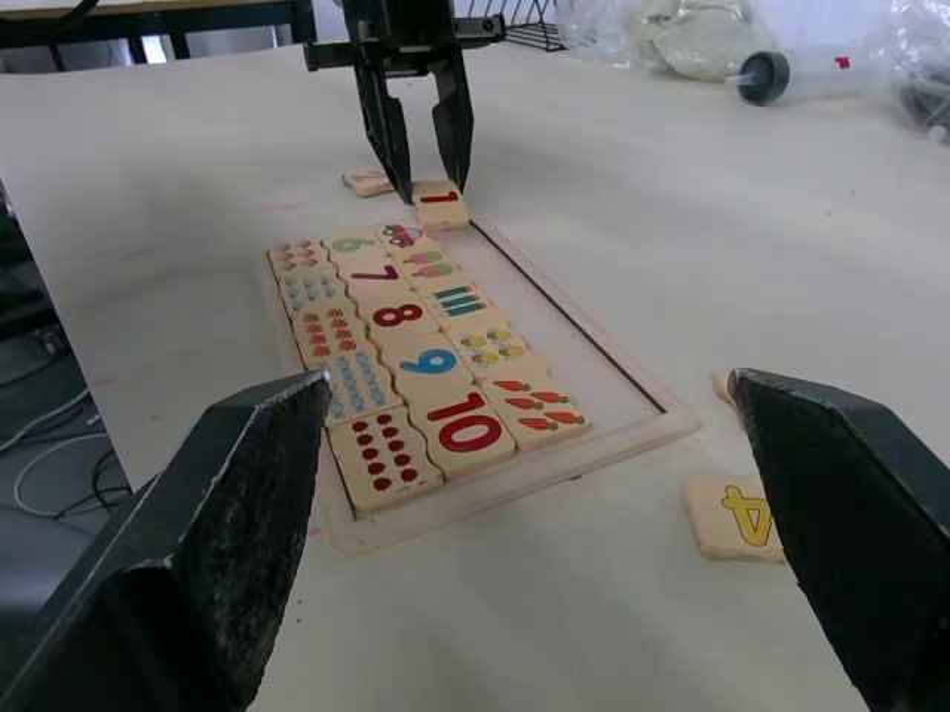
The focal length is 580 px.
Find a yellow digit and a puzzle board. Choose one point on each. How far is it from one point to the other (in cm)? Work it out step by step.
Yellow digit: at (753, 530), depth ≈ 16.7 cm
Puzzle board: at (532, 404), depth ≈ 20.8 cm
Difference in the image plane ≈ 6.9 cm
Depth difference = 20.8 - 16.7 = 4.1 cm
Total distance = √(difference in the image plane² + depth difference²) = √(6.9² + 4.1²) = 8.0 cm
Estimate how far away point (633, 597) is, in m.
0.152
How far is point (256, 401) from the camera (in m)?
0.078
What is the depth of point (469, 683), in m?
0.135
